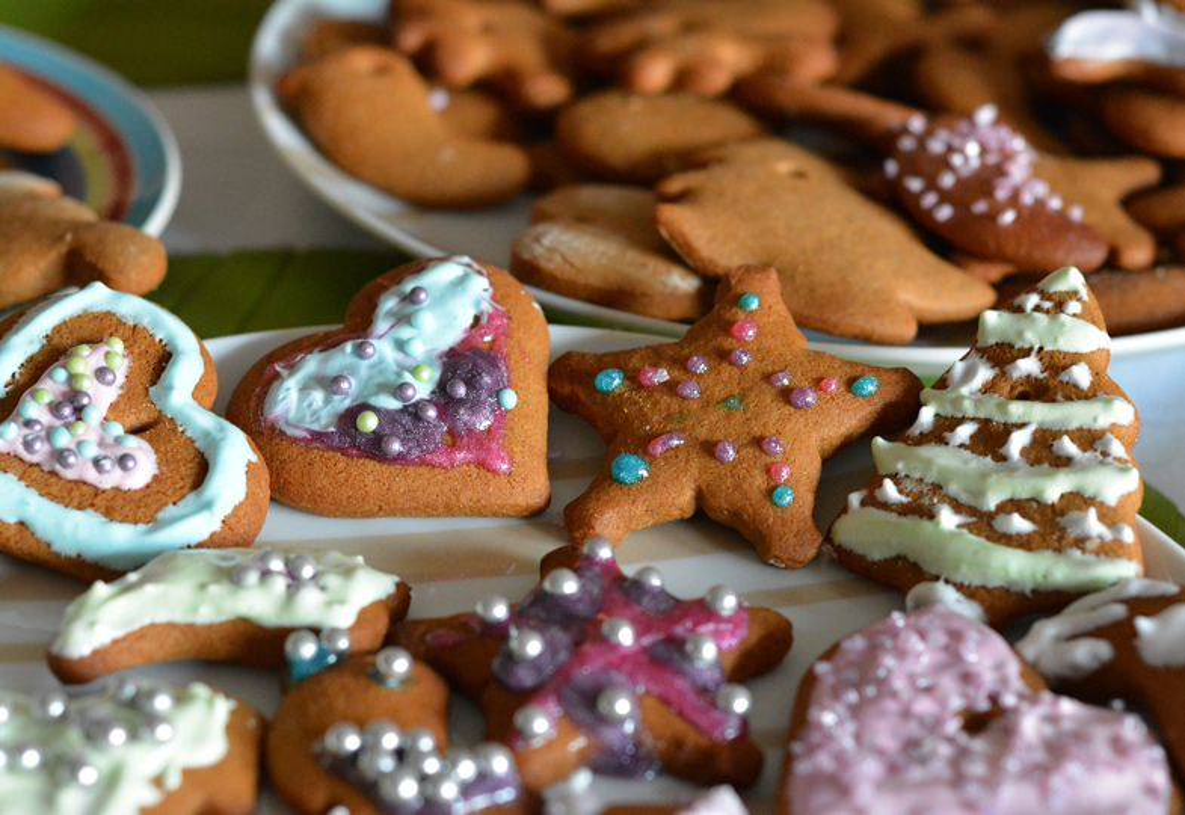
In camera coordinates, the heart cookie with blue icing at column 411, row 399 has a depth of 32 cm.
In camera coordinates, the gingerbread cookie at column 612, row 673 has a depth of 27 cm.
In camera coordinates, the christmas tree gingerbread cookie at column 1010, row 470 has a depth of 30 cm.
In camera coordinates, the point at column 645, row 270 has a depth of 37 cm.
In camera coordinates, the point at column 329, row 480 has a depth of 31 cm.
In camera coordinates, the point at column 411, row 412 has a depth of 32 cm.
